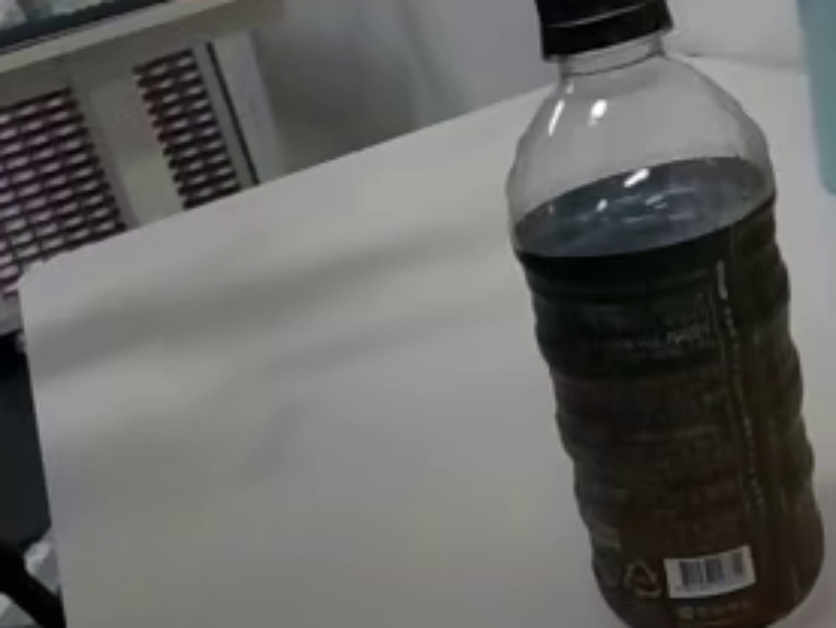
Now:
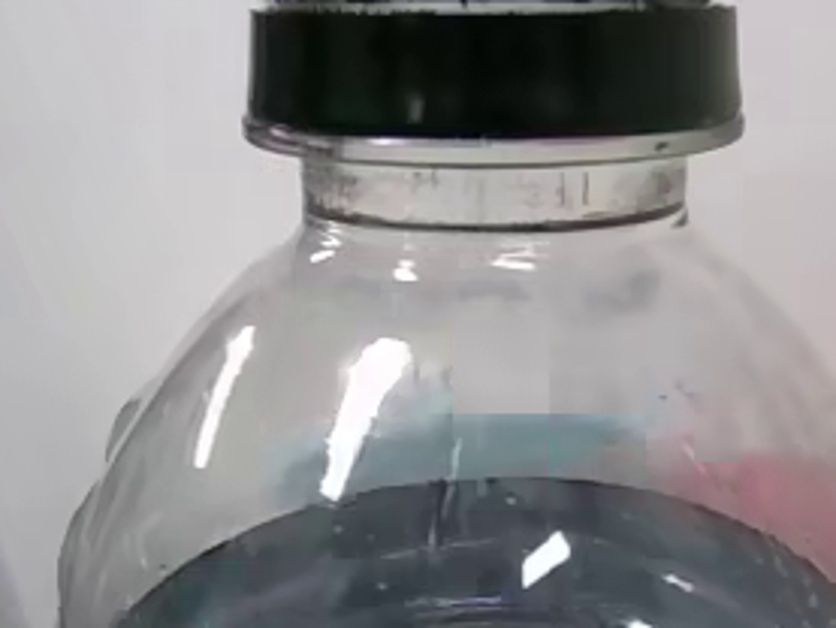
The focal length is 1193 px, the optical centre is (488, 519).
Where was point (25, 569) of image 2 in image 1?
[482, 76]
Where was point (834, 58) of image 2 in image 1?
out of view
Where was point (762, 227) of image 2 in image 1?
out of view
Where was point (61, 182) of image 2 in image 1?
out of view
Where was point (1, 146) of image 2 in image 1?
out of view
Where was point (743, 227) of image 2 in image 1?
out of view
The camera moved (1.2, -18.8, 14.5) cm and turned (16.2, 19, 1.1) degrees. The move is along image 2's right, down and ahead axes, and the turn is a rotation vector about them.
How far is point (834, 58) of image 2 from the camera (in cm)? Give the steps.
Match in image 1: out of view, so can't triangulate
Estimated depth ≈ 42.2 cm
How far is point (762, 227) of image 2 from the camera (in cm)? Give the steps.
Match in image 1: out of view, so can't triangulate
Estimated depth ≈ 46.7 cm
